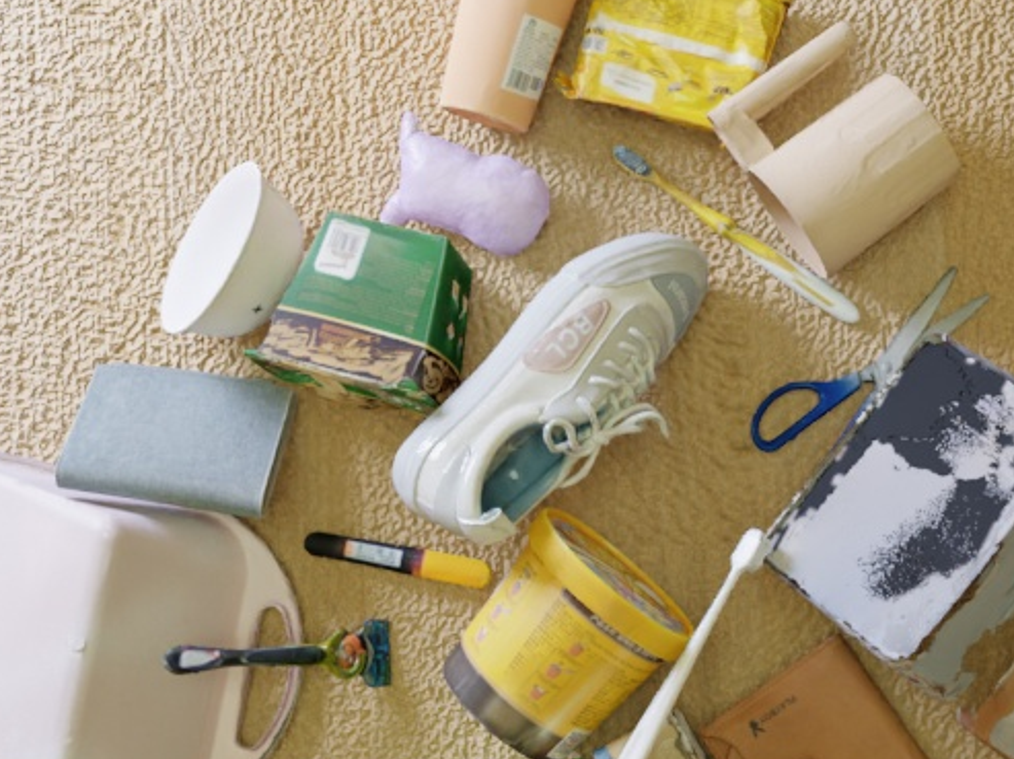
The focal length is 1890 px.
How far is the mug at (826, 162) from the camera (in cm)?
114.5
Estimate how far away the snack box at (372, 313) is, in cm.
115.8
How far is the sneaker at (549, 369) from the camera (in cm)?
111.3
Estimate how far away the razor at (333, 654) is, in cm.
115.3
